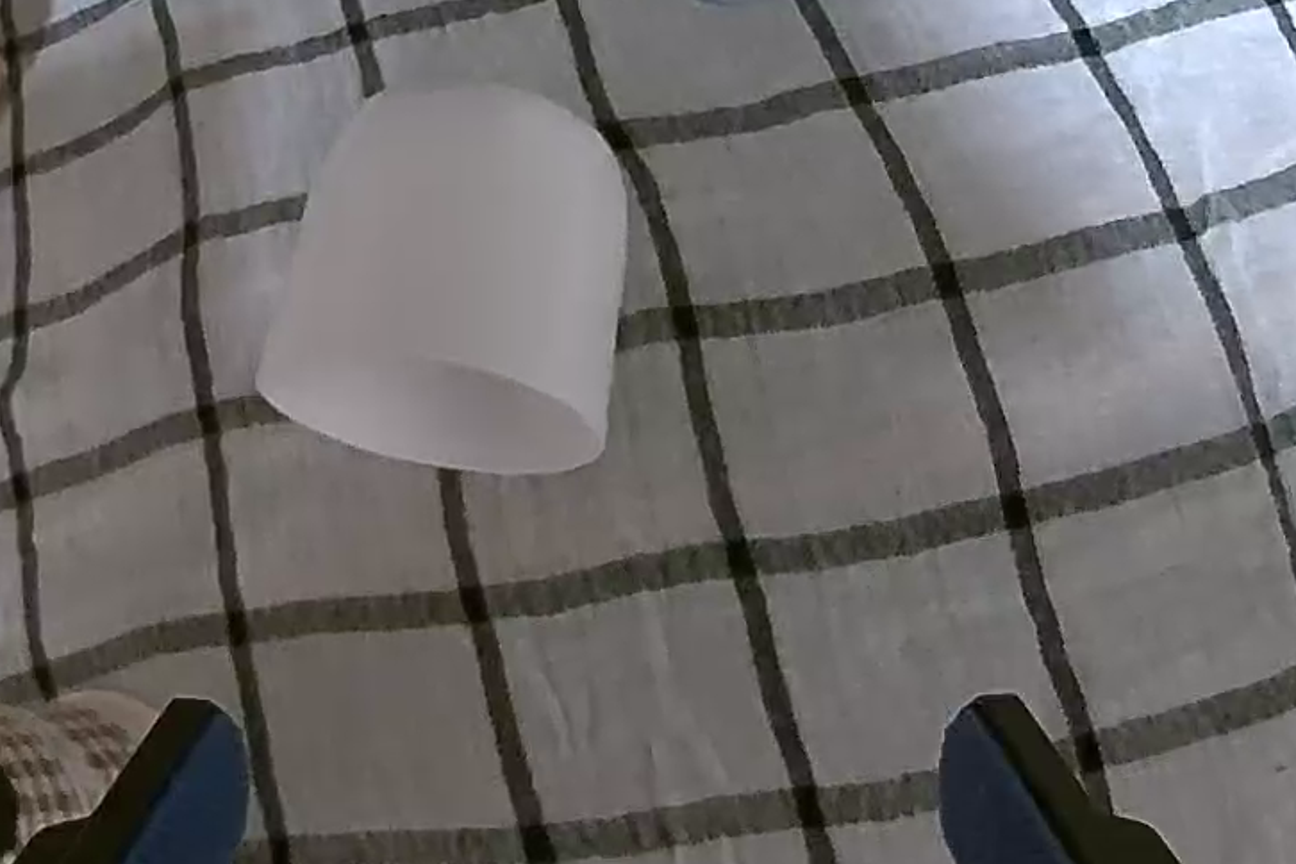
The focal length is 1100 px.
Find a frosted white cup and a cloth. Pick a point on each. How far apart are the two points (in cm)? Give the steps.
Frosted white cup: at (450, 300), depth ≈ 18.6 cm
Cloth: at (1184, 300), depth ≈ 22.0 cm
Difference across the image ≈ 15.7 cm
Depth difference = 22.0 - 18.6 = 3.4 cm
Distance = sqrt(difference across the image^2 + depth difference^2) = sqrt(15.7^2 + 3.4^2) = 16.1 cm
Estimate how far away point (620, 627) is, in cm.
22.7
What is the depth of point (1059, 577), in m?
0.211
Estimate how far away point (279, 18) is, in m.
0.293
